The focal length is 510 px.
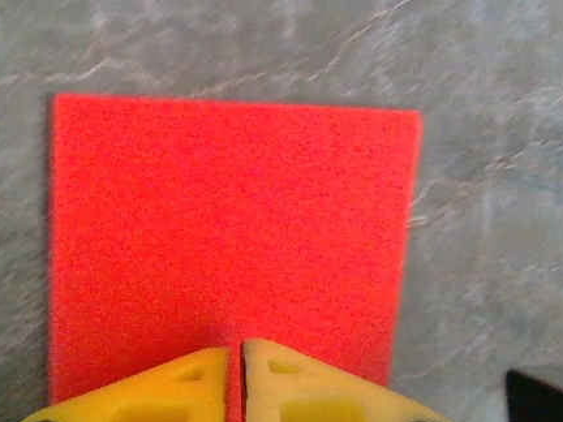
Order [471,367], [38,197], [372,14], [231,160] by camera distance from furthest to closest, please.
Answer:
[471,367] > [372,14] > [231,160] > [38,197]

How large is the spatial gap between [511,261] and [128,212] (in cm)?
16.3

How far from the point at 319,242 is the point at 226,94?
0.134ft

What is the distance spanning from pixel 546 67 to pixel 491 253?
0.071 metres

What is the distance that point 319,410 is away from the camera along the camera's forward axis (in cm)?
7.4

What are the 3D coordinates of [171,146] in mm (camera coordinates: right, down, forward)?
(-19, -11, 85)

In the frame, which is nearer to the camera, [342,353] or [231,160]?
[231,160]

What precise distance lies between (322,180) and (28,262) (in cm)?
6.3

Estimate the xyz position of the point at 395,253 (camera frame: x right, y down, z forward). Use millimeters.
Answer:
(29, 11, 138)

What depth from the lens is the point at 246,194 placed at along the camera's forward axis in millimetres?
98

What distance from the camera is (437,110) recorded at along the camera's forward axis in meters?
0.145

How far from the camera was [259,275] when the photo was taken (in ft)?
0.342

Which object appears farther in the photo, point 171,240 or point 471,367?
point 471,367

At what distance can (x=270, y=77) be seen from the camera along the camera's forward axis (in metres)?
0.100

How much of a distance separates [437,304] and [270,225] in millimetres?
83

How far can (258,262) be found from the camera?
4.06 inches

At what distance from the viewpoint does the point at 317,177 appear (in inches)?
4.40

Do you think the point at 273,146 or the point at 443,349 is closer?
the point at 273,146

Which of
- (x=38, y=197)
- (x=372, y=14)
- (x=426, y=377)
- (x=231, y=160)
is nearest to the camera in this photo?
(x=38, y=197)

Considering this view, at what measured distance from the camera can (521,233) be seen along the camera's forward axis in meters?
0.202

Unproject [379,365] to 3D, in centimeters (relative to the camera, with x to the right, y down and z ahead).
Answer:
(2.6, 4.2, 14.5)

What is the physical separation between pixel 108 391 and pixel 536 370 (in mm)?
118

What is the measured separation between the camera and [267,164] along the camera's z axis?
0.101m
